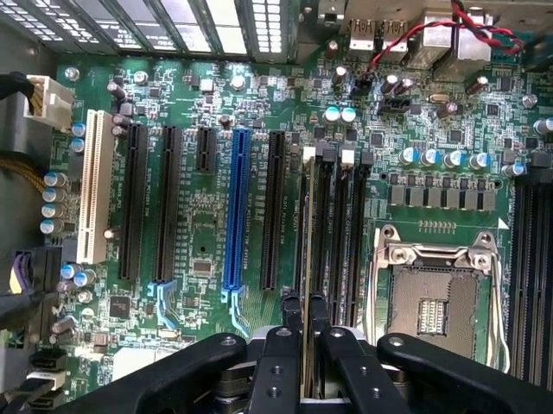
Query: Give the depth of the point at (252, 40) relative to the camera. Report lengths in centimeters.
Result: I'd estimate 17.4 cm.
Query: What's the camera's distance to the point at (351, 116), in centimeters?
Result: The depth is 19.0 cm.
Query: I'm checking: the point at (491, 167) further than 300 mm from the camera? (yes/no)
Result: No
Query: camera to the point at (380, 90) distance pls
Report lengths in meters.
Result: I'd say 0.197 m.
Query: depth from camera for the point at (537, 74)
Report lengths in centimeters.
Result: I'd say 19.7 cm.
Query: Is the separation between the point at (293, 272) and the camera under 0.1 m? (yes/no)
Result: No
